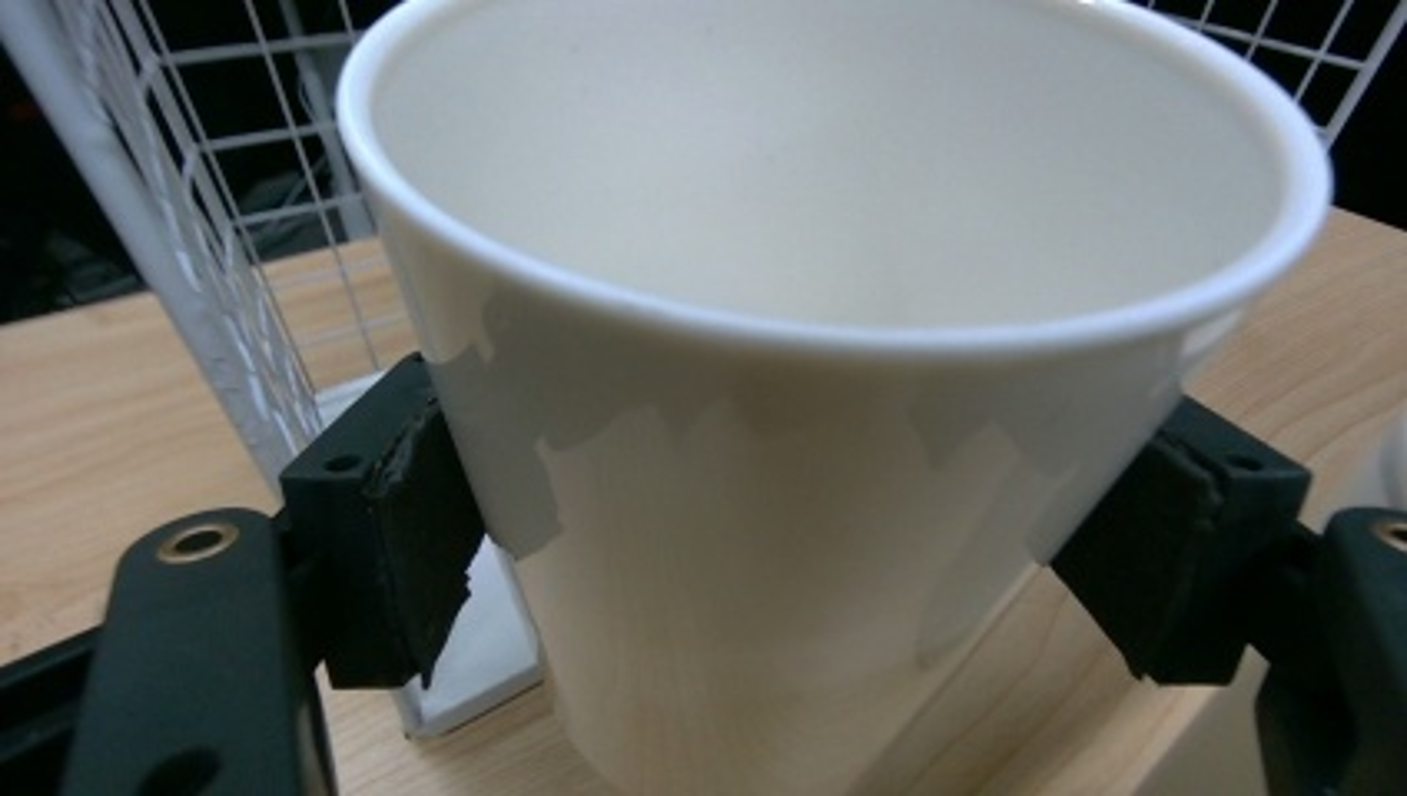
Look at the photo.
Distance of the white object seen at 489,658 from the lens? Estimated at 19.5 centimeters.
